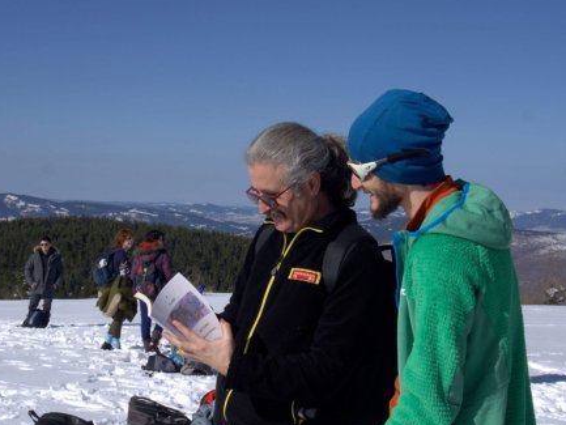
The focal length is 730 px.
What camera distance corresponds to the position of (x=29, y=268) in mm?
13989

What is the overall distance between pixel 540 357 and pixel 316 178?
10.3 metres

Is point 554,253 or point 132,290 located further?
point 554,253

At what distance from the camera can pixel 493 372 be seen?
5.64ft

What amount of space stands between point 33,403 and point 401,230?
5.88m

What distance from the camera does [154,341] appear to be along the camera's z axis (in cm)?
1003

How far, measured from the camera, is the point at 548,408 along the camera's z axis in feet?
25.6

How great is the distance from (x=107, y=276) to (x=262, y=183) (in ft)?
29.7

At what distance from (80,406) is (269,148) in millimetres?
5437

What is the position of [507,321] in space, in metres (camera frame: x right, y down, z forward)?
(0.53, 0.26, 1.74)

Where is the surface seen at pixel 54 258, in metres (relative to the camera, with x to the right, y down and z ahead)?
(-4.45, 0.89, 14.00)

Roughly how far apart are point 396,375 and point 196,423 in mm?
3616

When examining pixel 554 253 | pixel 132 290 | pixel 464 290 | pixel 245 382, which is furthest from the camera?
pixel 554 253

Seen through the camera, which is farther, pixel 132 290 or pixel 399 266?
pixel 132 290

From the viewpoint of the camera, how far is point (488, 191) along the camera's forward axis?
184cm

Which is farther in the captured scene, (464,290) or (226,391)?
(226,391)

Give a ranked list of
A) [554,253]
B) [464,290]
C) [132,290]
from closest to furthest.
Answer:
1. [464,290]
2. [132,290]
3. [554,253]

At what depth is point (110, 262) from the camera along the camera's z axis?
35.6 feet

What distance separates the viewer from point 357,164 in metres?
1.93

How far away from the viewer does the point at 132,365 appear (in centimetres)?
928

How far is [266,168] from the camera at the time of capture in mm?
2212

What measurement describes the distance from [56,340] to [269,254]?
1026 cm

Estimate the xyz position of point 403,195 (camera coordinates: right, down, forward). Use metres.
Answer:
(0.32, -0.04, 1.92)
